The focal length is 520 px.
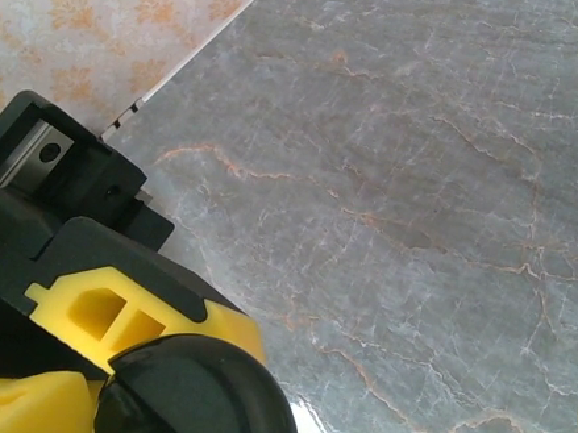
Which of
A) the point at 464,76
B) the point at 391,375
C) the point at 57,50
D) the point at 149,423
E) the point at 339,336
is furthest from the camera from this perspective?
the point at 57,50

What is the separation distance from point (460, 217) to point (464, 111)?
9.3cm

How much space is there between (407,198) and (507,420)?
0.170 metres

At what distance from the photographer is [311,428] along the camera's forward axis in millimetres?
358

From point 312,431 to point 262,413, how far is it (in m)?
0.290

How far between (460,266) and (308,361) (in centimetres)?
12.9

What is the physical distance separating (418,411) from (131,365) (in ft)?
0.885

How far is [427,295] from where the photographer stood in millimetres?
354

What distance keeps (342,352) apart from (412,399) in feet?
0.199

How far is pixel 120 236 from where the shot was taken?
0.417 ft

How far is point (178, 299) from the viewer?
12.3cm

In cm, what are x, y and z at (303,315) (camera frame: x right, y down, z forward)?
(1.2, 7.6, 39.8)

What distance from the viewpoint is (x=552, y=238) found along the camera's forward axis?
32.5cm

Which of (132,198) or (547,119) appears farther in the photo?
(547,119)

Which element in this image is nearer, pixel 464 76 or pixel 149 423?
pixel 149 423

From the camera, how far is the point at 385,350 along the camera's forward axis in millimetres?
354

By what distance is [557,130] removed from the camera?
0.353 m

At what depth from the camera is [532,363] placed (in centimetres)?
30.2

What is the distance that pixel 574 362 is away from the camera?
0.291 metres

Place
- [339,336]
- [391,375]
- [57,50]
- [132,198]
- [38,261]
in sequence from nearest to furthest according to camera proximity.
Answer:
[38,261] → [132,198] → [391,375] → [339,336] → [57,50]

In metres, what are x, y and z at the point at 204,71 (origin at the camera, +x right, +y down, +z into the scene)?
(-0.096, -0.166, 0.594)

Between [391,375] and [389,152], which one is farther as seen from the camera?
[389,152]

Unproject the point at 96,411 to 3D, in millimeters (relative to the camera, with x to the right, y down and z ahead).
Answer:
(-36, 37, 102)
